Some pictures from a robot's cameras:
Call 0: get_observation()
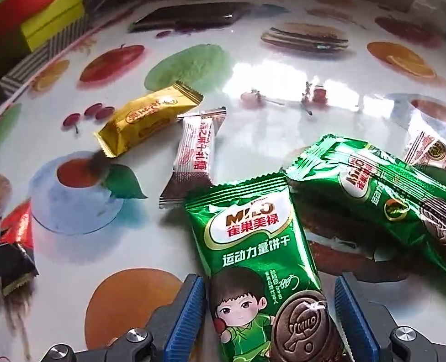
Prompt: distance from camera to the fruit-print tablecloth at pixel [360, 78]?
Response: 20.9 cm

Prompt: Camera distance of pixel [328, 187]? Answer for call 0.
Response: 13.4 cm

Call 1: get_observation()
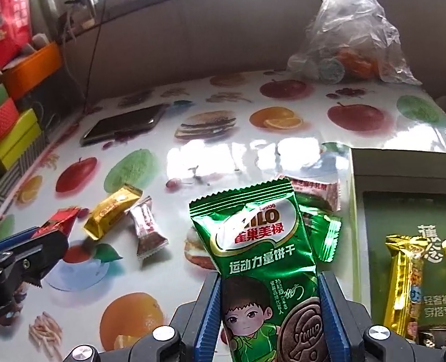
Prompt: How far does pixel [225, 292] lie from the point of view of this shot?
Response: 11.0 cm

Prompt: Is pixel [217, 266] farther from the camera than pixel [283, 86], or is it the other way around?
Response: Pixel [283, 86]

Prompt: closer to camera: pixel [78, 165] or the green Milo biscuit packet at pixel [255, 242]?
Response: The green Milo biscuit packet at pixel [255, 242]

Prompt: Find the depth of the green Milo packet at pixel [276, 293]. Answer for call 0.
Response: 10.4 cm

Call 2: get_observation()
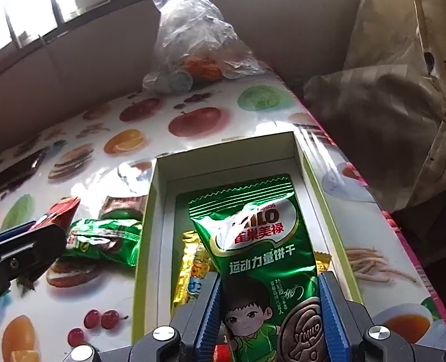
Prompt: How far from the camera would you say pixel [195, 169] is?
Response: 29.9 cm

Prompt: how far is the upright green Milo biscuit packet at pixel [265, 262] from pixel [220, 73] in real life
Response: 45.8 cm

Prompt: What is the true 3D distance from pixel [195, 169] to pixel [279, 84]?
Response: 25.5 cm

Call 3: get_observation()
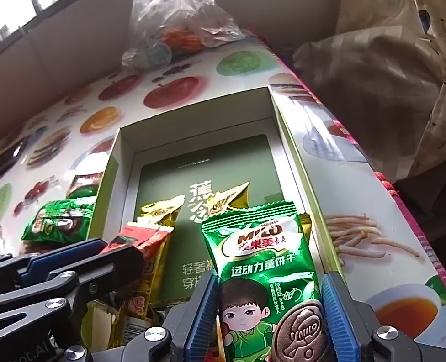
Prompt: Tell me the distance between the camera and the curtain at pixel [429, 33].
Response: 32.7 cm

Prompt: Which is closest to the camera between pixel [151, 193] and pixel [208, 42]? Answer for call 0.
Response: Pixel [151, 193]

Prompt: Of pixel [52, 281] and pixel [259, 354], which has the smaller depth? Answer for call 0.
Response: Pixel [259, 354]

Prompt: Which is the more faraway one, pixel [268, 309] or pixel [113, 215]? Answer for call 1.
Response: Pixel [113, 215]

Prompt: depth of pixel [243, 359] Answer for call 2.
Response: 9.4 cm

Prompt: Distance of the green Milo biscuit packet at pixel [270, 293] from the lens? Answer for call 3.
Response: 11.1 cm

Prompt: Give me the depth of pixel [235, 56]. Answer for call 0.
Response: 25.3 cm

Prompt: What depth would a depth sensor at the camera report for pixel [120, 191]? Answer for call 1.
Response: 32.1 cm

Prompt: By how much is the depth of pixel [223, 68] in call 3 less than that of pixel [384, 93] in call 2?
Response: 8.9 cm

